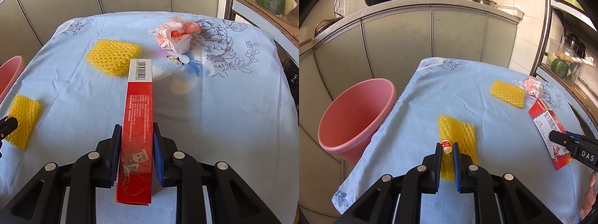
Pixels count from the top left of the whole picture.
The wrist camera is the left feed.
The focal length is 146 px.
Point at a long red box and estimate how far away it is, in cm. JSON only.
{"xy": [139, 124], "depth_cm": 11.0}
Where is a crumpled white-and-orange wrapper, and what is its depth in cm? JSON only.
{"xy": [175, 36], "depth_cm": 18.2}
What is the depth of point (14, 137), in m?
0.147
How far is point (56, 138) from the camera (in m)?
0.159
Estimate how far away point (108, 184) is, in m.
0.064
